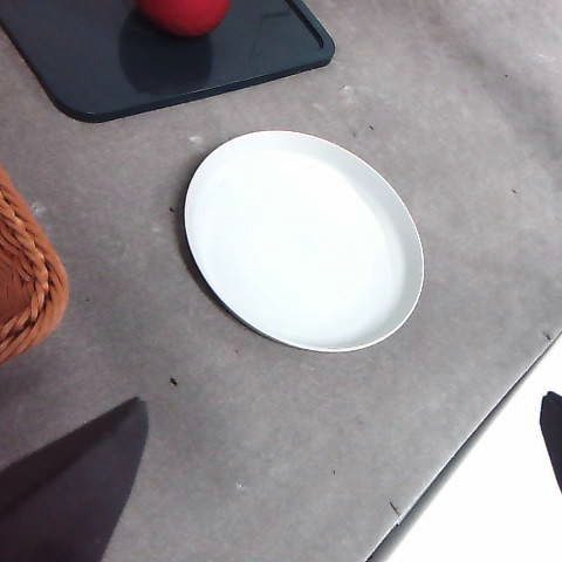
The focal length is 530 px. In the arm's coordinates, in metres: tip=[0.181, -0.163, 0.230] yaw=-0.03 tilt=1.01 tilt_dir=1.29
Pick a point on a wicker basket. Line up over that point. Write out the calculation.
Wicker basket: pixel (15, 287)
Going straight down, the gripper lands at: (202, 546)
Gap right in the picture ~ -0.115 m
Gap up in the picture ~ 0.101 m
Picture right, in the arm's axes = (cos(yaw), sin(yaw)) = (cos(-0.03), sin(-0.03)) = (1.000, -0.030)
Picture up, in the arm's axes = (-sin(yaw), cos(yaw)) = (0.030, 1.000)
Move = gap right * picture right + gap up * picture up = -0.115 * (1.000, -0.030) + 0.101 * (0.030, 1.000) = (-0.112, 0.104) m
Goal = tip + move = (0.181, -0.163) + (-0.112, 0.104) = (0.069, -0.059) m
Distance to move = sqrt((-0.112)**2 + 0.104**2) = 0.153 m
Lined up before the move (within 0.02 m)? 0.153 >= 0.02, so no
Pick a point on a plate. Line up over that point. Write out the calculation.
Plate: pixel (305, 240)
Going straight down, the gripper lands at: (202, 546)
Gap right in the picture ~ 0.042 m
Gap up in the picture ~ 0.210 m
Picture right, in the arm's axes = (cos(yaw), sin(yaw)) = (cos(-0.03), sin(-0.03)) = (1.000, -0.030)
Picture up, in the arm's axes = (-sin(yaw), cos(yaw)) = (0.030, 1.000)
Move = gap right * picture right + gap up * picture up = 0.042 * (1.000, -0.030) + 0.210 * (0.030, 1.000) = (0.048, 0.209) m
Goal = tip + move = (0.181, -0.163) + (0.048, 0.209) = (0.229, 0.046) m
Distance to move = sqrt(0.048**2 + 0.209**2) = 0.214 m
Lined up before the move (within 0.02 m)? 0.214 >= 0.02, so no
